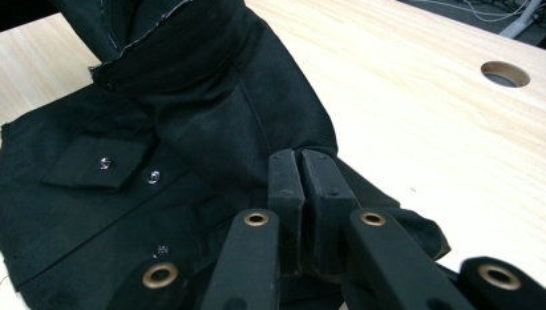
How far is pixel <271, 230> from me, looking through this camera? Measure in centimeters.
6.7 centimeters
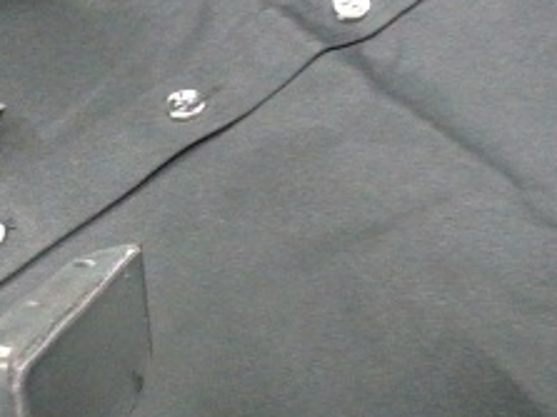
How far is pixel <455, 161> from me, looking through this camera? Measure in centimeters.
14.2 centimeters
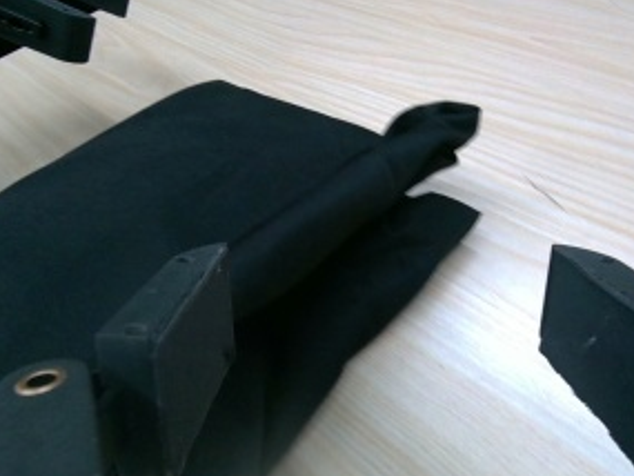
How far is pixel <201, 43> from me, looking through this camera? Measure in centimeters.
40.4 centimeters
